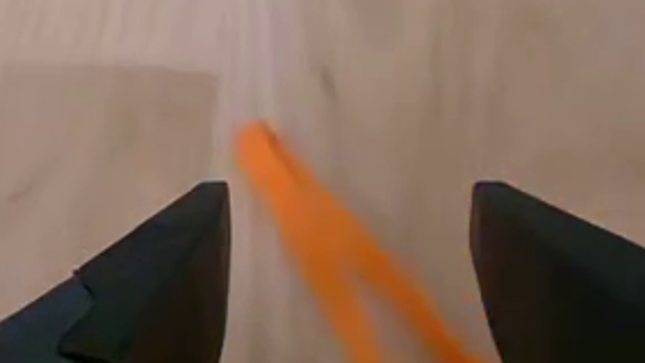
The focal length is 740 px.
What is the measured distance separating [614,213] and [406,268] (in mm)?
41

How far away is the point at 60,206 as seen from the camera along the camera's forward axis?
146 millimetres

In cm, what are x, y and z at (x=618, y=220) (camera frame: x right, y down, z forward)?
(5.6, 0.7, 14.5)

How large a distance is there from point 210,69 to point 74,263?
0.048 metres

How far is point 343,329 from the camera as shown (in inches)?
5.49

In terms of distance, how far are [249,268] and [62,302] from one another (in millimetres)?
74

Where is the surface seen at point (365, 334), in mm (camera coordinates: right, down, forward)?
(8, 27, 139)

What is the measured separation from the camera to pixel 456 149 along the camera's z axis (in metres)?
0.149

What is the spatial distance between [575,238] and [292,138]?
73mm

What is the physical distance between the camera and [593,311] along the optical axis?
0.255 feet

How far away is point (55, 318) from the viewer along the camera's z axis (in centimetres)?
6.7

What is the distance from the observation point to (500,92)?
15.3 centimetres

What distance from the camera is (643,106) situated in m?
0.152

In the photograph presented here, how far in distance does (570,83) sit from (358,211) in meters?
0.052

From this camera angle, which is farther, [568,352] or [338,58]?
[338,58]

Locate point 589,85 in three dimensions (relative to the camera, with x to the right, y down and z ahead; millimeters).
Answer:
(55, -20, 153)

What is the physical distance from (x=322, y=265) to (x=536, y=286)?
5.8cm

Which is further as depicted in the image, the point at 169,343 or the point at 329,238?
the point at 329,238

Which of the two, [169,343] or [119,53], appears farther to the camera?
[119,53]

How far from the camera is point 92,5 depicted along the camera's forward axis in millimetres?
159

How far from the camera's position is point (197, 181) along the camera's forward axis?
0.147 meters
